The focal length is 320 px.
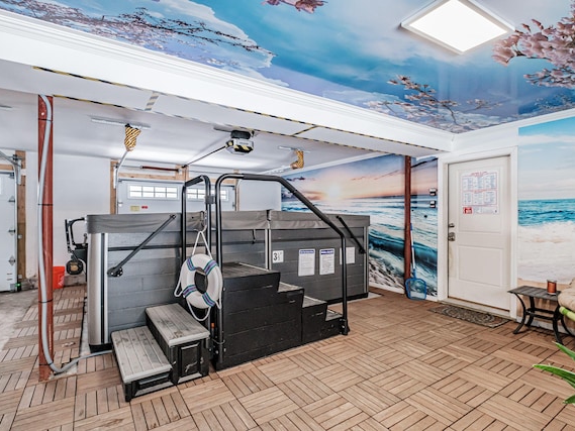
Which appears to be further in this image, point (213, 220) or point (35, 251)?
point (35, 251)

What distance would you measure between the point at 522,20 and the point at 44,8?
3.04 m

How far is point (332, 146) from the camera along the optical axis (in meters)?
5.61

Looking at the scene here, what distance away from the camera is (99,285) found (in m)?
3.12

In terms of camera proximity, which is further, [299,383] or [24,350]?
[24,350]

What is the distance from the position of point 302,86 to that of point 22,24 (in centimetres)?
211

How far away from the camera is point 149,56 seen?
8.02 feet

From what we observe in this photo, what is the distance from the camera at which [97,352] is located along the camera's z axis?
312 cm

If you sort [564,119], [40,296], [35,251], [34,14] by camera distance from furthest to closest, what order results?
[35,251]
[564,119]
[40,296]
[34,14]

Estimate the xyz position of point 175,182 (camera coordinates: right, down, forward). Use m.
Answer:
(-2.67, -0.79, 7.43)

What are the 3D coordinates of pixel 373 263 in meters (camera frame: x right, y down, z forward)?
(1.67, 0.95, 6.20)

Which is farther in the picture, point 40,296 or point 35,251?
point 35,251

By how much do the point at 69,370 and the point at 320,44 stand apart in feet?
11.2

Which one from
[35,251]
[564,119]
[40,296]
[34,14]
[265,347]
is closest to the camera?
[34,14]

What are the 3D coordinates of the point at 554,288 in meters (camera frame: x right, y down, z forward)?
(3.04, 0.83, 3.67)

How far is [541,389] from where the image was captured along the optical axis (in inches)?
102

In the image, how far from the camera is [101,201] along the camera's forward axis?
6.47 meters

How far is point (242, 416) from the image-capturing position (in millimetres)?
2199

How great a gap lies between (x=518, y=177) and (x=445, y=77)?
85.1 inches

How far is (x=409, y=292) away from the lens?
525 centimetres

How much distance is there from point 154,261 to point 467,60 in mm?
3484

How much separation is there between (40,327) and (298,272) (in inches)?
118

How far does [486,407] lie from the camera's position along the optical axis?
234 centimetres
